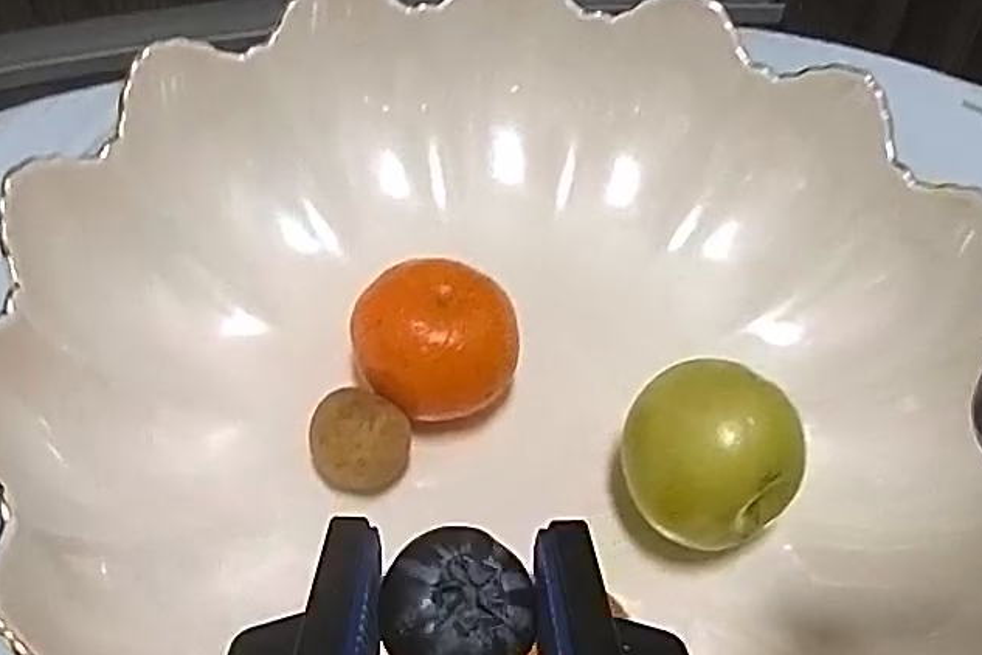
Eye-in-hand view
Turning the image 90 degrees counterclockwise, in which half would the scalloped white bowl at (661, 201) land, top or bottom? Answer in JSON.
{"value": "top"}

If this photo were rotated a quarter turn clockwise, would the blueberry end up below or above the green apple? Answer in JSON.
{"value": "above"}

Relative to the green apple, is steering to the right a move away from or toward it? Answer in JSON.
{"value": "toward"}

